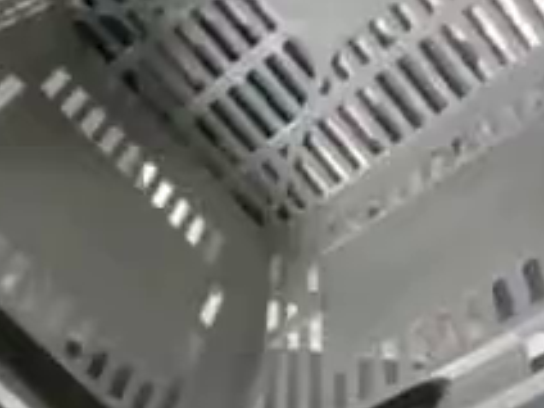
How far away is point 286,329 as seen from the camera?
52.8 centimetres

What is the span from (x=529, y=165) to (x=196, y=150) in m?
0.23

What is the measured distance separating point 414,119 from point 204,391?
225 millimetres

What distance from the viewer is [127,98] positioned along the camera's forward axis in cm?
57.4

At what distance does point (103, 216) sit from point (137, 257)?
3.2 cm

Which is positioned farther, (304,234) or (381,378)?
(304,234)

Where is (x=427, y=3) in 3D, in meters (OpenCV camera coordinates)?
(0.095, -0.122, 0.530)

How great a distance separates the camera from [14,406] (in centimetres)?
40.1

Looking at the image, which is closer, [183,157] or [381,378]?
[381,378]

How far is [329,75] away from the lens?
0.56m

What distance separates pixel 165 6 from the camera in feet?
1.80

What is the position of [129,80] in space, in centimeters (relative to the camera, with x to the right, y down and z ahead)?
(-9.6, -8.2, 57.5)

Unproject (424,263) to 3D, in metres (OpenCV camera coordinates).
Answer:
(0.085, 0.034, 0.476)

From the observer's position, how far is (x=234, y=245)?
23.39 inches

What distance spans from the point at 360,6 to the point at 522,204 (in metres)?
0.17

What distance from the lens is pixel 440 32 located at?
53.7cm

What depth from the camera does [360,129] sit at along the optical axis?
571mm

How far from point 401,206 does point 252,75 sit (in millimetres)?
130

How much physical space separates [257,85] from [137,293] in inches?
6.46

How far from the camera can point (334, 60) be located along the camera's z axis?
0.55 m
